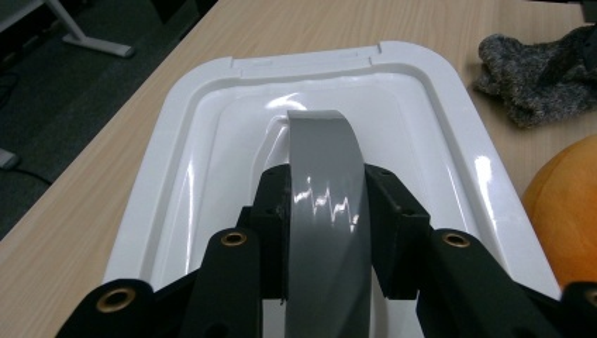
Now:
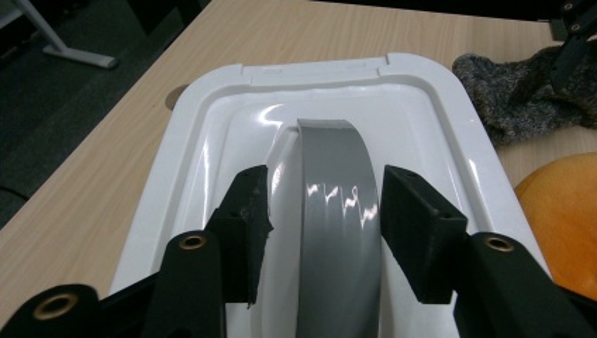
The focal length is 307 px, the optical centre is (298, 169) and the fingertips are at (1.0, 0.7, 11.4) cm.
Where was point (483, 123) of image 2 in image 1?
[506, 105]
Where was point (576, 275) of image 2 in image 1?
out of view
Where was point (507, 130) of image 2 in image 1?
[536, 110]
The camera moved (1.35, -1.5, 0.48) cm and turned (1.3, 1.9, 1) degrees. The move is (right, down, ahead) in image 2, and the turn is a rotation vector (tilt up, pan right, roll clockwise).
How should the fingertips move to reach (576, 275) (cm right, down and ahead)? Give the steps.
Same point in image 1: out of view, so can't triangulate
Depth by eye ≈ 15.7 cm
Right of the camera ≈ 14.4 cm
Down from the camera ≈ 5.5 cm
Offset = (right, down, depth) - fingertips = (14.4, 5.5, 15.7) - (1.0, 0.7, 11.4) = (13.4, 4.8, 4.3) cm
Between the fingers? no
